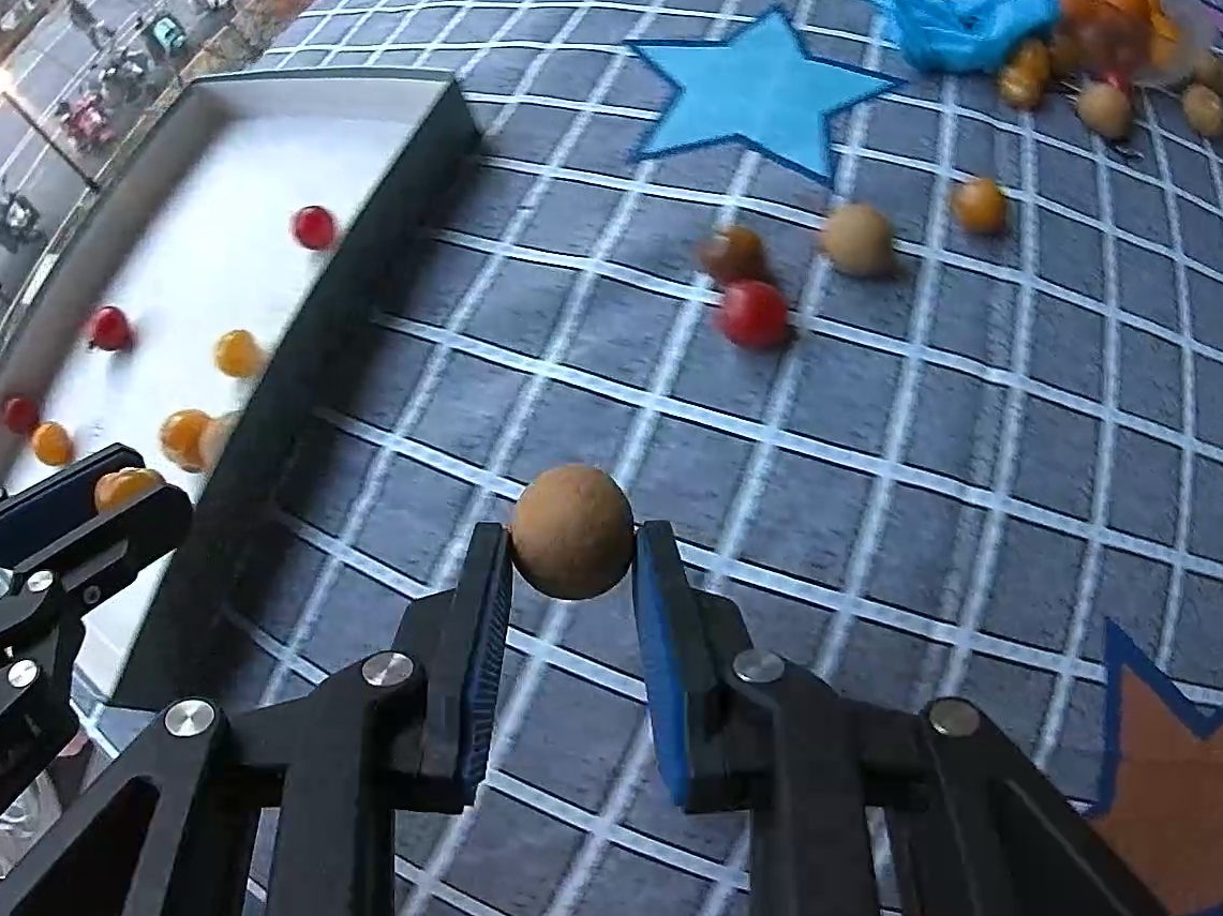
Operator: Which side edge of the image does the brown round fruit at (569, 528) manage to be nearer to than the red tomato at (754, 311), right or left?
1: right
2: left
Robot: 2
Operator: In this photo, which edge of the brown round fruit at (569, 528) faces toward the red tomato at (754, 311): left or right?
1: left
2: right
Robot: 2
Operator: A list sorted from nearest to farthest from the camera puts the red tomato at (754, 311) before the brown round fruit at (569, 528). Is that order wrong or correct?
1: correct
2: wrong
Robot: 2
